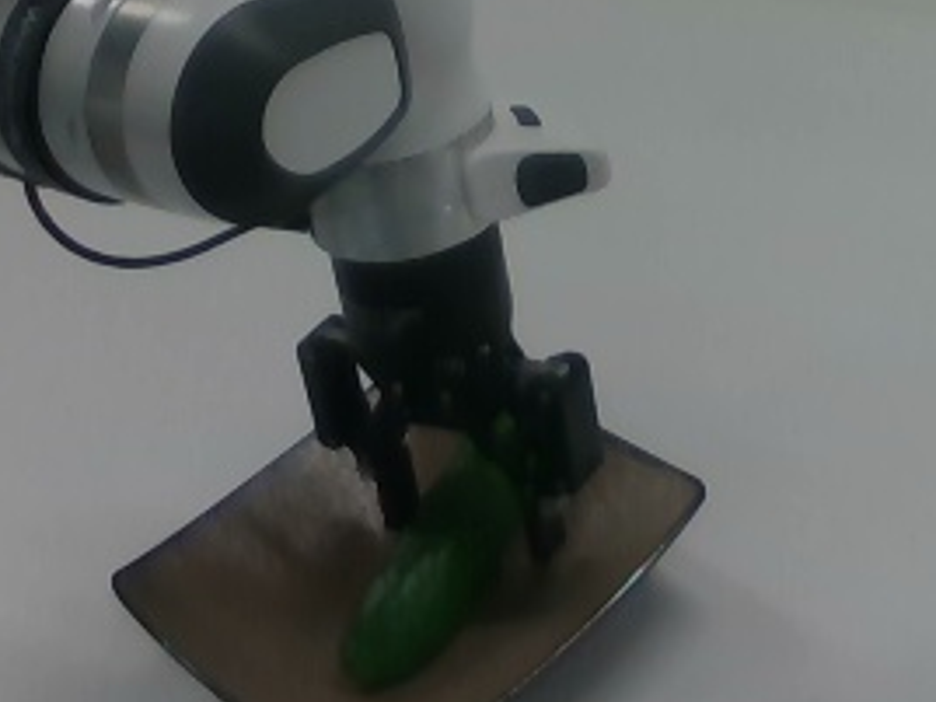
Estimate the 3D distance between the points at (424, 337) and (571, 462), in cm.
8.7
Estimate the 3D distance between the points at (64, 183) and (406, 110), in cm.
13.6
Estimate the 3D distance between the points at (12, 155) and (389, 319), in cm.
17.2
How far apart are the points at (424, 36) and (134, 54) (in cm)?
12.4
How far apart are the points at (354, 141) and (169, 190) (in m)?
0.07
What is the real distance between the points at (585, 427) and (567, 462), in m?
0.02
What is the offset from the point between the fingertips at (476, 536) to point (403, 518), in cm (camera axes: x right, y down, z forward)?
-3.6, -0.6, 1.1
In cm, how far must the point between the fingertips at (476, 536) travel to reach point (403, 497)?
4.0
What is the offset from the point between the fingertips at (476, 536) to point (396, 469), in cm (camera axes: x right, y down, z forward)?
-3.8, -3.0, 0.3
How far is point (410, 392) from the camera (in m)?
0.95
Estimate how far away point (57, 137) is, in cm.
79.7
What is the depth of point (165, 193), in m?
0.78
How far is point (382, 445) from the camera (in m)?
0.97
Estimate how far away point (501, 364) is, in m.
0.92
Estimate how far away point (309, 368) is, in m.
0.97
